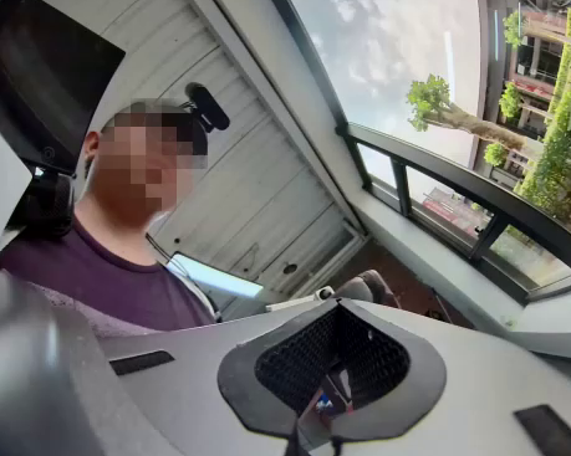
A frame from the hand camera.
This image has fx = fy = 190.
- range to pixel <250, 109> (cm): 135.9
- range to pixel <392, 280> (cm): 212.3
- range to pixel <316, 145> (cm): 150.8
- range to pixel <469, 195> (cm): 62.9
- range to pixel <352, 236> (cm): 253.6
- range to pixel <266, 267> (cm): 247.0
